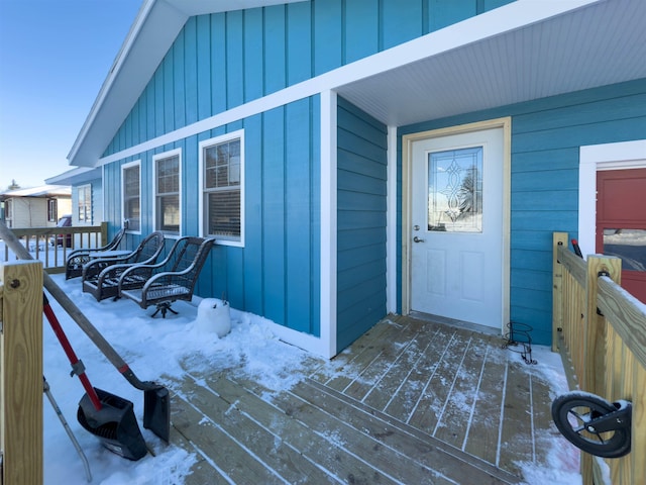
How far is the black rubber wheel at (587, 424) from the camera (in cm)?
83.4
